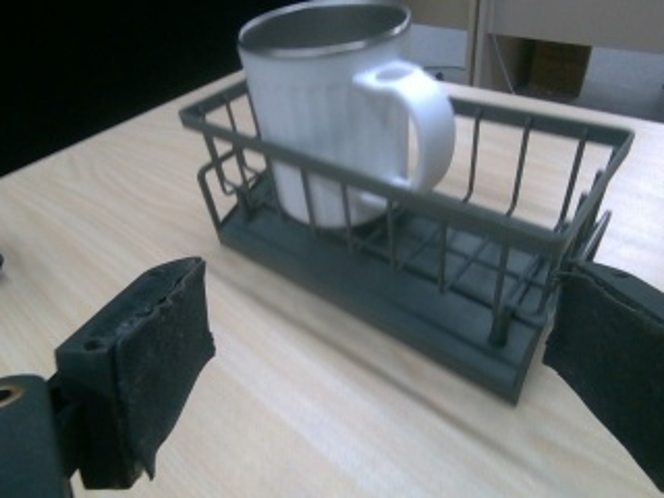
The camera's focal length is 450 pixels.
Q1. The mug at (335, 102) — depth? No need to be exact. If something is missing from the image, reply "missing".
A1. I'd estimate 204 mm.

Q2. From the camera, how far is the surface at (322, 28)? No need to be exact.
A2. Roughly 253 mm.

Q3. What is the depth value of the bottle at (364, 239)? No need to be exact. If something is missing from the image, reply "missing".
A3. missing

